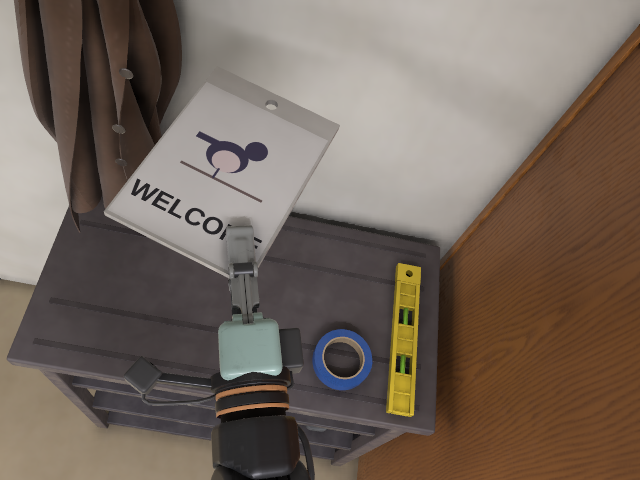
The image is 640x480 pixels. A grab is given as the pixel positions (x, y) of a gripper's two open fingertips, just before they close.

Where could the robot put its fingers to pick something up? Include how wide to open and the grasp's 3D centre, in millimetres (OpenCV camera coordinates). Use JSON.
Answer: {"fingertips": [[314, 339], [331, 352]], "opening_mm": 41, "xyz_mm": [5, 205, 1088]}

